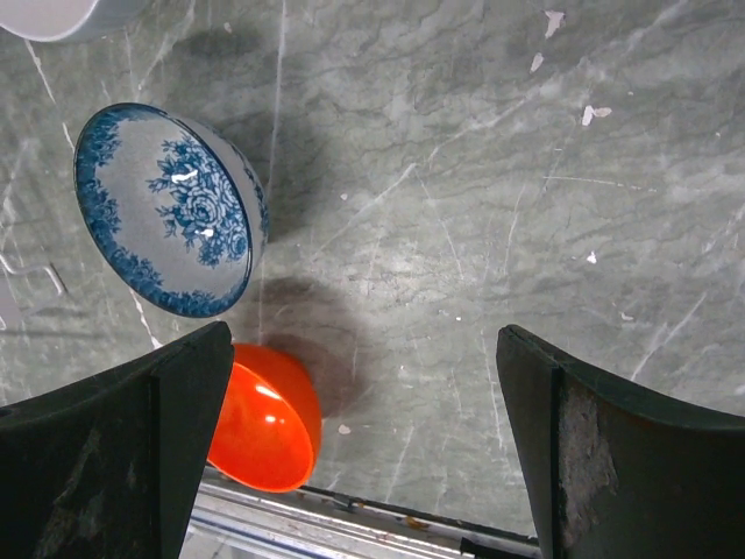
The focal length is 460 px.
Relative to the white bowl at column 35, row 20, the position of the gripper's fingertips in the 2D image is lower.
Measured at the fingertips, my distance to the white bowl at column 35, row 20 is 217 mm.
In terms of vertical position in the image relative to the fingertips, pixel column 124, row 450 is further down.
